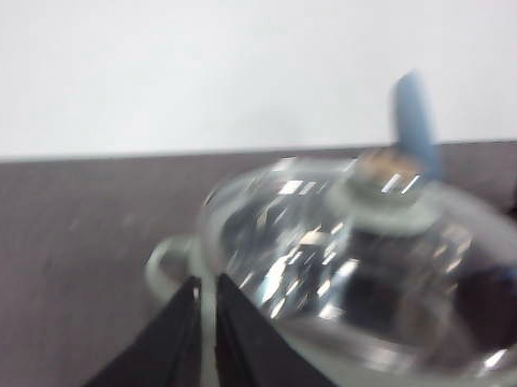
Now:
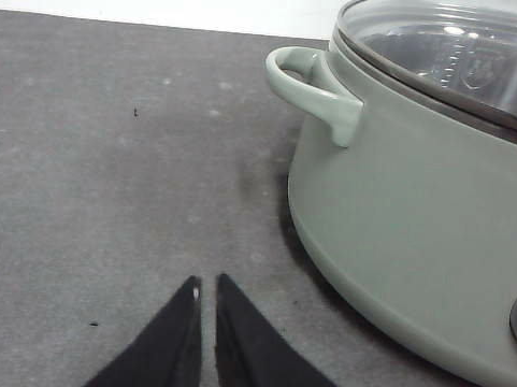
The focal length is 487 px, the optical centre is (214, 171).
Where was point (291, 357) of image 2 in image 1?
on the gripper
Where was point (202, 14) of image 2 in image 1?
[101, 144]
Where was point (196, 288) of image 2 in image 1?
on the gripper
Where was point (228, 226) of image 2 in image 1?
hidden
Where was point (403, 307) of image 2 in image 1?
out of view
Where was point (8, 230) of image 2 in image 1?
out of view
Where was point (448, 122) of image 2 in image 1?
hidden
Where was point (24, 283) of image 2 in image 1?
out of view
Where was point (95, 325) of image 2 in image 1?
out of view
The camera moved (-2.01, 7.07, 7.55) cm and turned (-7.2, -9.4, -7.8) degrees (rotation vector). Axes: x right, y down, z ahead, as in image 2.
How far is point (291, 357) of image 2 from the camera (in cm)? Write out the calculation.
Match in image 1: it moves with the camera, so can't triangulate
Depth: about 8.8 cm
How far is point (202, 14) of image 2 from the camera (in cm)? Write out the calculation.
Match in image 1: (101, 144)
Lens distortion: small
Without the rotation = (101, 144) rotated by (7.2, 9.4, 7.8) degrees = (190, 74)
Parallax in y = 74 - 14 = 60 px
Pixels from centre = 74 - 171 = -97 px
Depth = (focal length * move down - pixels from centre * move ahead) / parallax = (487 * 7.07 - (-97) * 7.55) / 60 = (3443.09 - (-732.35)) / 60 = 4175.44 / 60 = 69.6 cm
